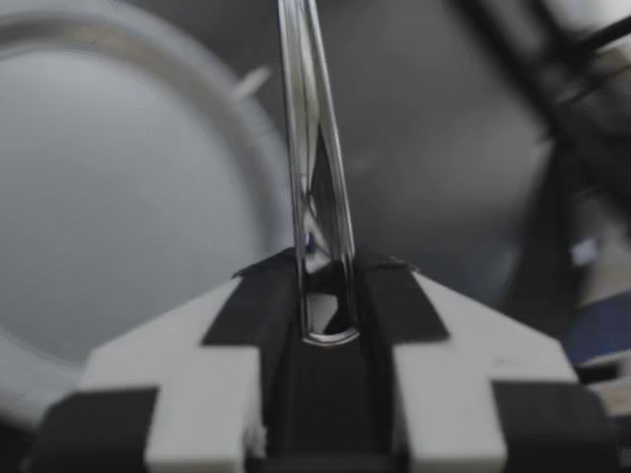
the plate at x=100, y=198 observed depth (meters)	0.343
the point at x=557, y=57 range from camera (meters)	0.846
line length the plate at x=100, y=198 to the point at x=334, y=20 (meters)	0.291
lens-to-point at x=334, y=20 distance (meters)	0.545
